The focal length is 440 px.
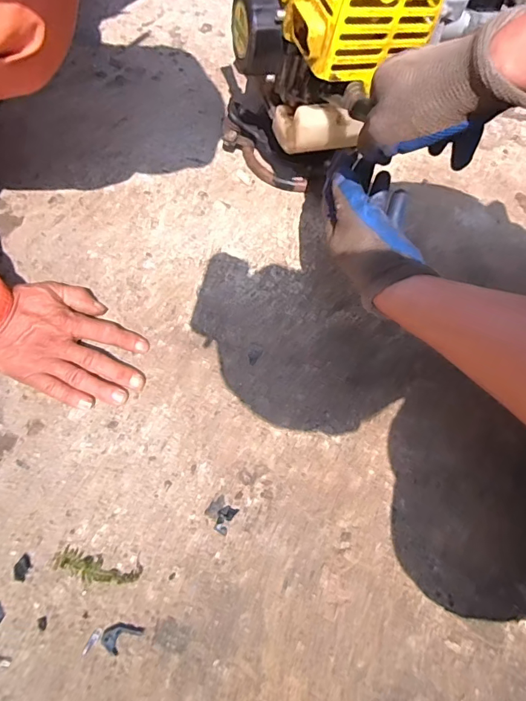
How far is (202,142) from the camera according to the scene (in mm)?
614

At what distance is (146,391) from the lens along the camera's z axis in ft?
1.569

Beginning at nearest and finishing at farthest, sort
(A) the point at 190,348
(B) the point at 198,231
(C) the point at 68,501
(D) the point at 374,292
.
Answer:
(D) the point at 374,292
(C) the point at 68,501
(A) the point at 190,348
(B) the point at 198,231

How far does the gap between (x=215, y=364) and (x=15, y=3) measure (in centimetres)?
33.3

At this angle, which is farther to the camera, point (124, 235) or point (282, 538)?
point (124, 235)

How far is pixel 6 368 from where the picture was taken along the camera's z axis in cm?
45.1

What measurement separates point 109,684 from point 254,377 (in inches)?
12.11

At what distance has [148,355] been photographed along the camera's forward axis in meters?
0.494

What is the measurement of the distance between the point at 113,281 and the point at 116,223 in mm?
82

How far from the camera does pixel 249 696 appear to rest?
1.260 ft

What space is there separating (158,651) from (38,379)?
0.282 meters

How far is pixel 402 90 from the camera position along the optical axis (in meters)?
0.297

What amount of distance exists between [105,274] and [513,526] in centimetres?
52.0

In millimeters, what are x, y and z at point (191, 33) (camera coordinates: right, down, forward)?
(-112, -495, 699)

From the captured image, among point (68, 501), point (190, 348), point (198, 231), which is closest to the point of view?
point (68, 501)

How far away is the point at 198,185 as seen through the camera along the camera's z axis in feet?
1.925

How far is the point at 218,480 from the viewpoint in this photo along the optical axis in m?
0.447

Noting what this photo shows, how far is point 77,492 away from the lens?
17.03 inches

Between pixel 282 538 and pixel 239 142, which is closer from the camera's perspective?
pixel 282 538

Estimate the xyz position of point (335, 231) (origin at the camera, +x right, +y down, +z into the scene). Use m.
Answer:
(0.064, -0.105, 0.392)

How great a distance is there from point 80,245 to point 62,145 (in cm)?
16.2

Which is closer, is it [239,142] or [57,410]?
[57,410]

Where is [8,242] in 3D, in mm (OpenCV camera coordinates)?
(-307, -131, 535)
